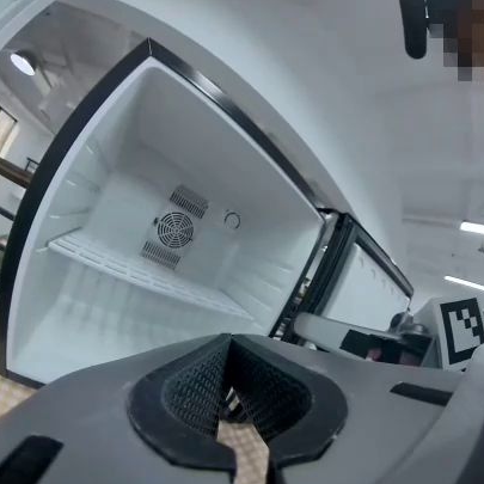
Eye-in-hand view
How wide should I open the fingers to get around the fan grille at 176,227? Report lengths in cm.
8.0

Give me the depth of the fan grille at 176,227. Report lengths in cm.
39.2

